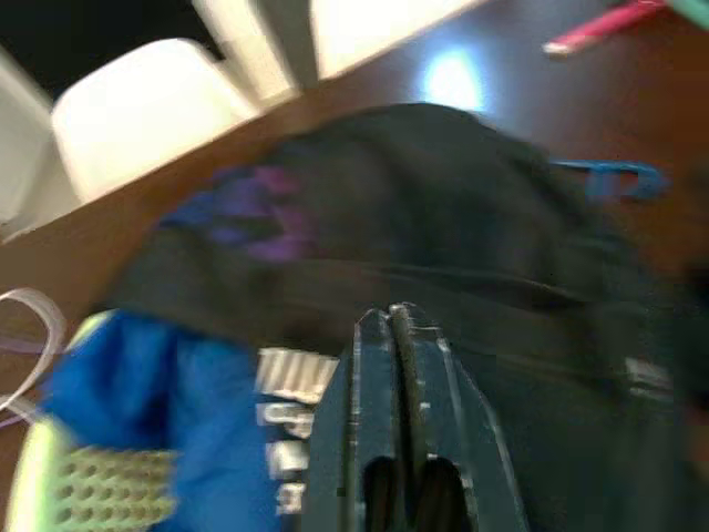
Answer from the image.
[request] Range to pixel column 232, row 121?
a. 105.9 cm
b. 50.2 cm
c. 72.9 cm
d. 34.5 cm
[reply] c. 72.9 cm
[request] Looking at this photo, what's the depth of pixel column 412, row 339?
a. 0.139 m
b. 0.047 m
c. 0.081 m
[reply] c. 0.081 m
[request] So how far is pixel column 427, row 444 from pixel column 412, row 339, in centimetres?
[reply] 2.3 cm
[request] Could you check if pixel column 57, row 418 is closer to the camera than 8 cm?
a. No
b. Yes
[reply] a. No
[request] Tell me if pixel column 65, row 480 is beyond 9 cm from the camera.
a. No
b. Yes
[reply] b. Yes
